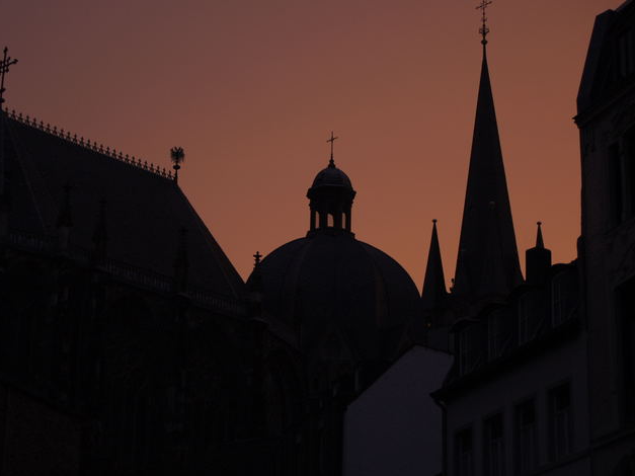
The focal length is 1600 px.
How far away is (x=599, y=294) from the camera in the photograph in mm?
32245

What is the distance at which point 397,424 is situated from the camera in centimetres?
5457

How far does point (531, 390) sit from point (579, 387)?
2.74 m

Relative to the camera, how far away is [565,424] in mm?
33613

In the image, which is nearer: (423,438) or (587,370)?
(587,370)

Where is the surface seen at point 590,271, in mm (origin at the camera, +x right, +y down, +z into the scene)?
(5566, 691, 32680)

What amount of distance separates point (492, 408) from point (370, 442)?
18.2m

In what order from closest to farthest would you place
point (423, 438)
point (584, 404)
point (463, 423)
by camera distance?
point (584, 404), point (463, 423), point (423, 438)

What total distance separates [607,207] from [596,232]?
2.13ft

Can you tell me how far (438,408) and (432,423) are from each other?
1.77 ft

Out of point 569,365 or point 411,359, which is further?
point 411,359

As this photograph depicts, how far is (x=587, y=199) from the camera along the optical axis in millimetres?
33274

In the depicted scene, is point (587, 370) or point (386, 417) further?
point (386, 417)

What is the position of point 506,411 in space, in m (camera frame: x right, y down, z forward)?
(4.34, 3.98, 36.72)

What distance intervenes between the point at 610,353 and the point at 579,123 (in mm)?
5290

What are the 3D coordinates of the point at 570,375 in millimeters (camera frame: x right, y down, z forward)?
(5278, 2861, 33457)

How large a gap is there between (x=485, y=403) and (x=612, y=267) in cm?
738

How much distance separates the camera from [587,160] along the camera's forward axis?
1324 inches

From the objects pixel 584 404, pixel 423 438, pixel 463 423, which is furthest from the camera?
pixel 423 438

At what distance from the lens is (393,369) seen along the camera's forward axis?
55.5 m

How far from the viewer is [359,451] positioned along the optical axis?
182 ft

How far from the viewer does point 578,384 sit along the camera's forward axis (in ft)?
108

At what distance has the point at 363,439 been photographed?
55.6 meters
